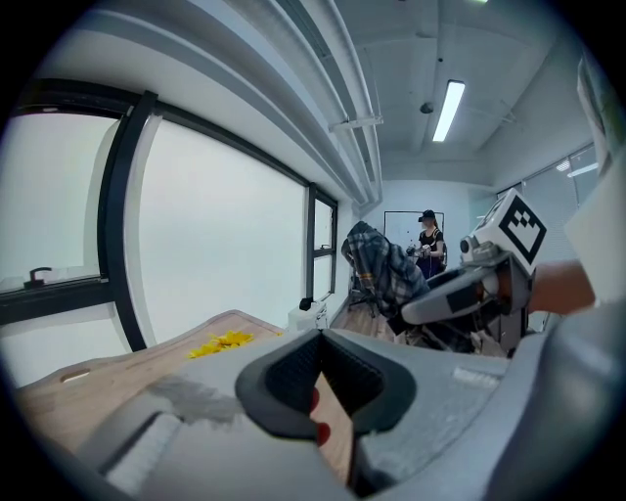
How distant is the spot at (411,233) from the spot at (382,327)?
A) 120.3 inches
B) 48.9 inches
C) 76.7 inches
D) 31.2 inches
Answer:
C
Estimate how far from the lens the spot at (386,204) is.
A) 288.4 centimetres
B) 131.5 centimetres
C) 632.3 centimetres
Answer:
A
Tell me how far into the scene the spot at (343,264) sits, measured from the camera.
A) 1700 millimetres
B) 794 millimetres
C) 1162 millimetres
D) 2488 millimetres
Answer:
D
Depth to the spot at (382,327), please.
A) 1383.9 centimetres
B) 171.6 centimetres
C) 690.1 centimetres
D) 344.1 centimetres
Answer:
B
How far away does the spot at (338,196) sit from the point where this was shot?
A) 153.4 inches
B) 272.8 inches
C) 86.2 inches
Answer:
C
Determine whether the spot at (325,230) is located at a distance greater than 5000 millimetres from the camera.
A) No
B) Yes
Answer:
A
